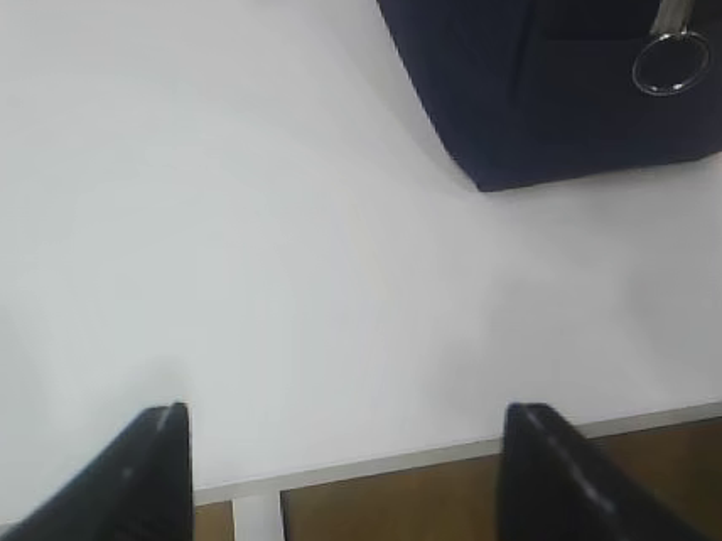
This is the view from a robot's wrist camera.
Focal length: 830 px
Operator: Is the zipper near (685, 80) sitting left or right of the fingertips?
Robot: right
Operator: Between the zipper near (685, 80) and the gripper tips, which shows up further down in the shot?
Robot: the gripper tips
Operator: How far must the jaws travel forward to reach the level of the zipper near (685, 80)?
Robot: roughly 313 millimeters
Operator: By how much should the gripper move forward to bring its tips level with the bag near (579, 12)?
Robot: roughly 280 millimeters
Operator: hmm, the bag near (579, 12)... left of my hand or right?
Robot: right
